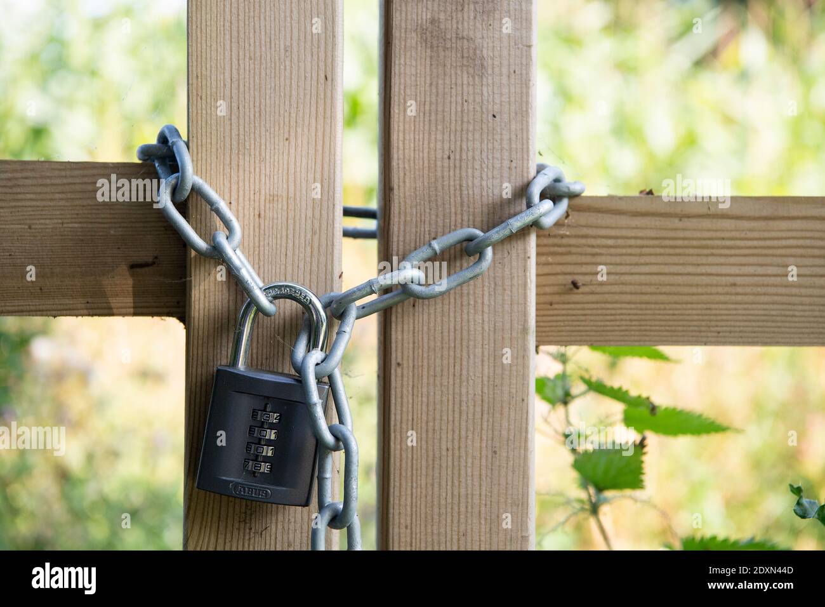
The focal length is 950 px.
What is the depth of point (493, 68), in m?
0.395
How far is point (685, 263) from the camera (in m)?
0.411
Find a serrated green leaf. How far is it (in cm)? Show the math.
Location: (671, 421)
Endpoints: (624, 417), (729, 428)
Apparent size = sqrt((729 - 624)^2 + (428 - 417)^2) = 106 px
Physical size: about 6.0 cm
Distance from the camera = focal length * physical size / apparent size = 950 * 6.0 / 106 = 53.8 cm
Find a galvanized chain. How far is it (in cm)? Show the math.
Location: (343, 303)
Endpoints: (174, 227), (557, 220)
Apparent size = sqrt((557 - 174)^2 + (227 - 220)^2) = 383 px
Physical size: about 15.3 cm
Distance from the camera = focal length * physical size / apparent size = 950 * 15.3 / 383 = 38.0 cm
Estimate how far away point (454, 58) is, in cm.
39.4
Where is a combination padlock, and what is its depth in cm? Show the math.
Location: (261, 418)
Endpoints: (250, 499), (283, 282)
Apparent size = sqrt((283 - 250)^2 + (499 - 282)^2) = 219 px
Physical size: about 8.8 cm
Distance from the camera = focal length * physical size / apparent size = 950 * 8.8 / 219 = 38.2 cm
